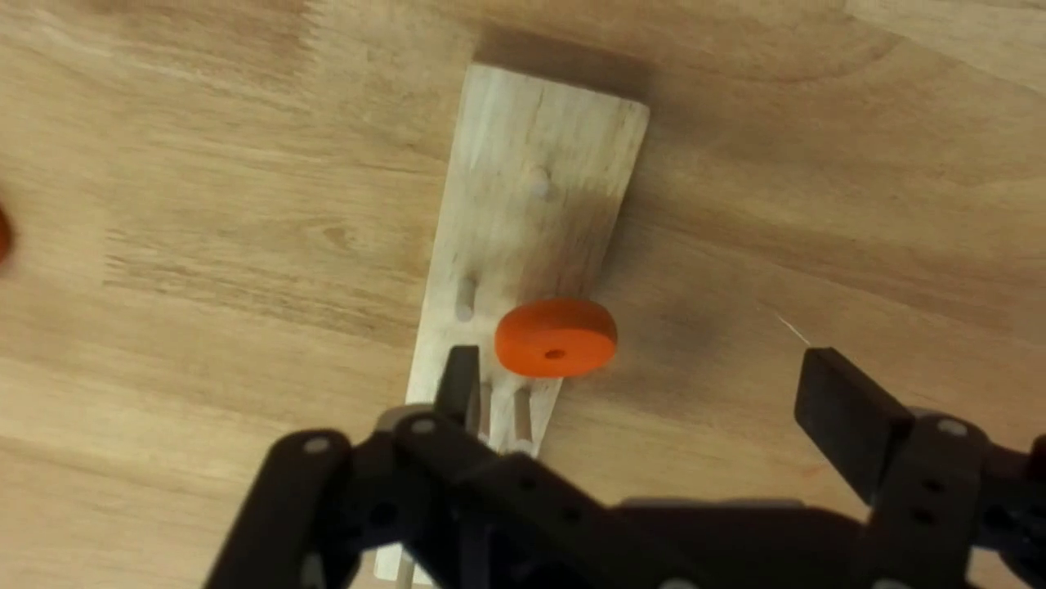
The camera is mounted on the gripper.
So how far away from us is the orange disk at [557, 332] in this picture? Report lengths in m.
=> ~0.170 m
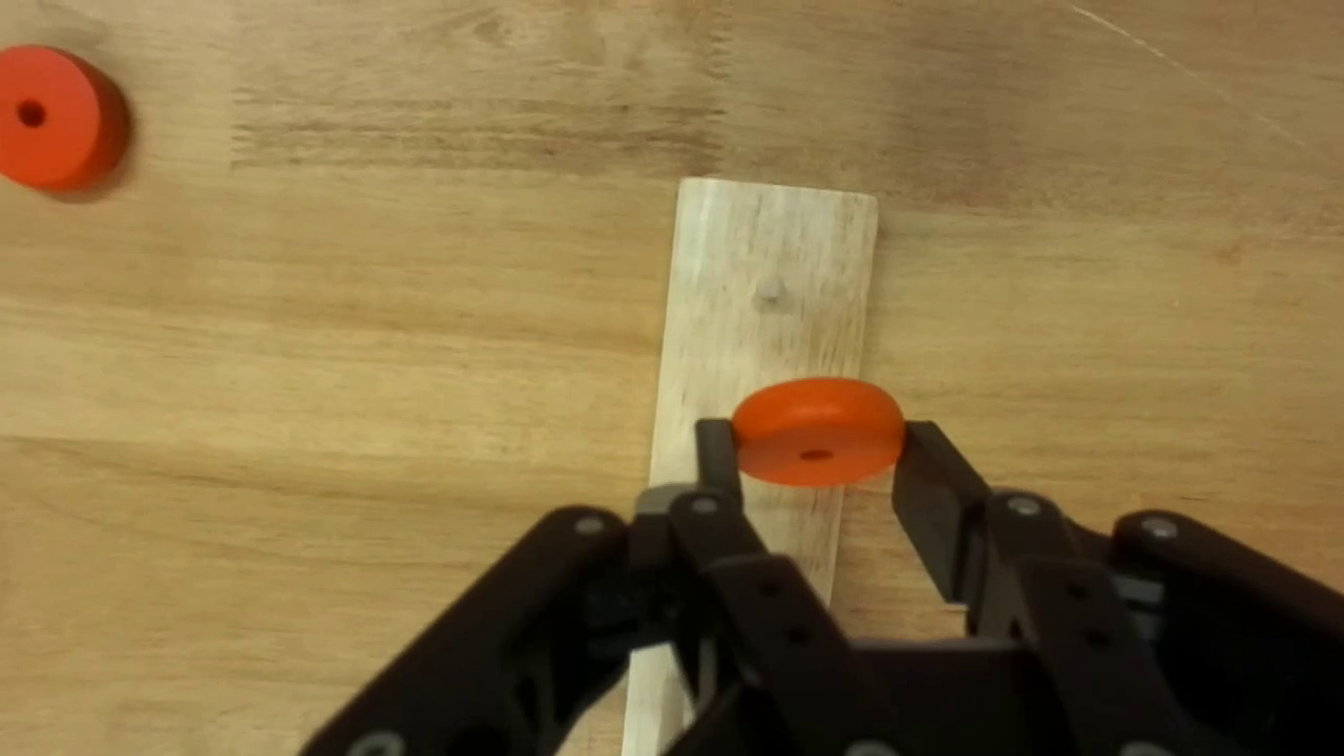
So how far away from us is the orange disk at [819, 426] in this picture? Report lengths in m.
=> ~0.154 m
